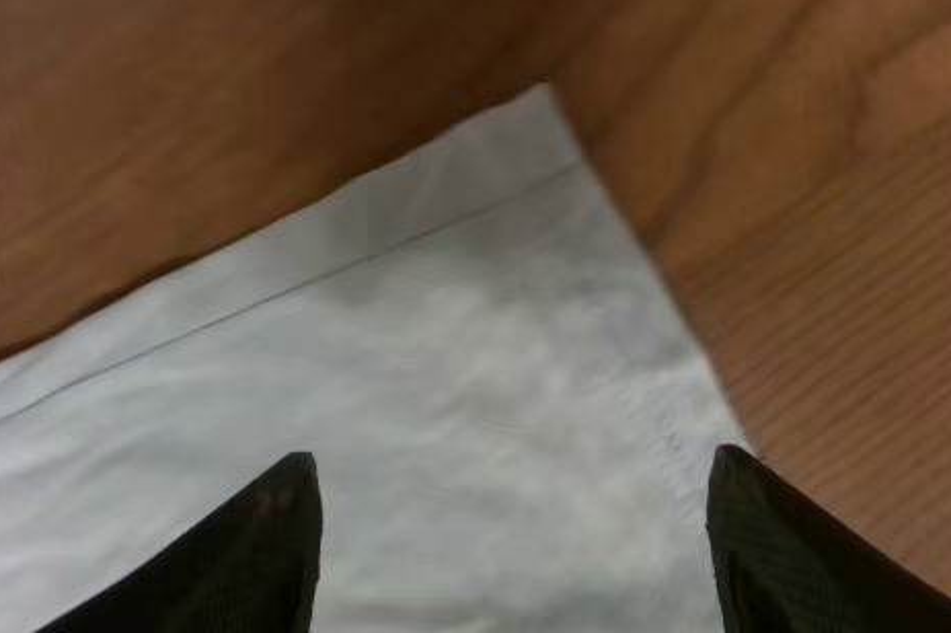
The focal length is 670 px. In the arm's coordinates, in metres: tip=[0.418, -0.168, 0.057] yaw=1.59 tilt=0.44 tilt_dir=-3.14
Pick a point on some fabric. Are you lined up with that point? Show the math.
Fabric: at (430, 336)
Where the gripper would land: (508, 411)
Error right in the picture ≈ -0.018 m
Error up in the picture ≈ 0.018 m
Picture right, in the arm's axes = (cos(yaw), sin(yaw)) = (cos(1.59), sin(1.59)) = (-0.019, 1.000)
Picture up, in the arm's axes = (-sin(yaw), cos(yaw)) = (-1.000, -0.019)
Move = error right × picture right + error up × picture up = -0.018 × (-0.019, 1.000) + 0.018 × (-1.000, -0.019) = (-0.018, -0.018) m
Target = tip + move = (0.418, -0.168) + (-0.018, -0.018) = (0.400, -0.186) m
Distance to move = √((-0.018)² + (-0.018)²) = 0.025 m
Lined up (within 0.02 m)? 0.025 ≥ 0.02, so no
